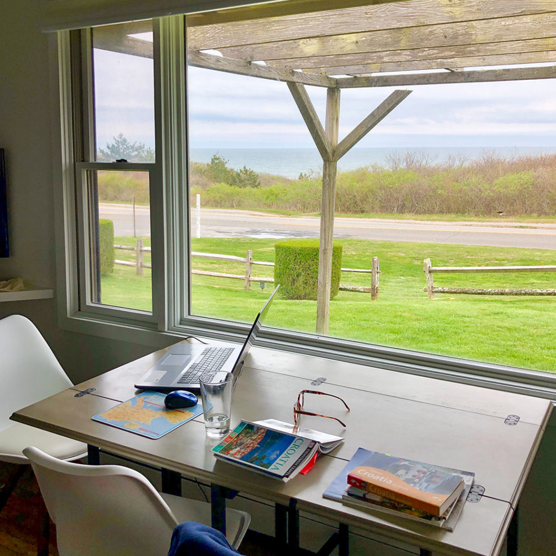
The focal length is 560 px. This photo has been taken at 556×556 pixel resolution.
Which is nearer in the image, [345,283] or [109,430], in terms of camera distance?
[109,430]

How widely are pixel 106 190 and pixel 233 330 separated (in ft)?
3.02

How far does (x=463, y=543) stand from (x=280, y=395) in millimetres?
775

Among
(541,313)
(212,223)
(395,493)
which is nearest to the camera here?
(395,493)

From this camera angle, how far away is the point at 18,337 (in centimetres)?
221

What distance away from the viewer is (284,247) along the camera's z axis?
2.48 m

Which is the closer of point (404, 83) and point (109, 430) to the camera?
point (109, 430)

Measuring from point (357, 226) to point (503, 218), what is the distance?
1.86ft

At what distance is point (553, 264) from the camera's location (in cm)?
198

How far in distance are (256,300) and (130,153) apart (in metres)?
0.89

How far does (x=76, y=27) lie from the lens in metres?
2.47

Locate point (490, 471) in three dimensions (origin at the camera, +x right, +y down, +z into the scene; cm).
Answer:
(46, 42, 122)

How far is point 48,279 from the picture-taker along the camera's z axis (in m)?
2.80

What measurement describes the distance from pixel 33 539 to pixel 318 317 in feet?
4.82

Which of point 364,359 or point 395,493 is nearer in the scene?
point 395,493

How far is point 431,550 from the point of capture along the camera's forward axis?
997 millimetres

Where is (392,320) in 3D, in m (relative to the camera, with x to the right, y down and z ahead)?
(0.48, 0.18, 2.36)

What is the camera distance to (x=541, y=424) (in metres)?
1.49

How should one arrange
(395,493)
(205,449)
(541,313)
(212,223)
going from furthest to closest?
(212,223), (541,313), (205,449), (395,493)

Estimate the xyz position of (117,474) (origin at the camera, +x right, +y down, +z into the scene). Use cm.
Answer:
(-33, 40, 114)

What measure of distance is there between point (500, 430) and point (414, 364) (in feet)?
2.31

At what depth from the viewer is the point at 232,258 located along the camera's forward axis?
8.45 feet

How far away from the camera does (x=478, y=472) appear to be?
3.98 ft
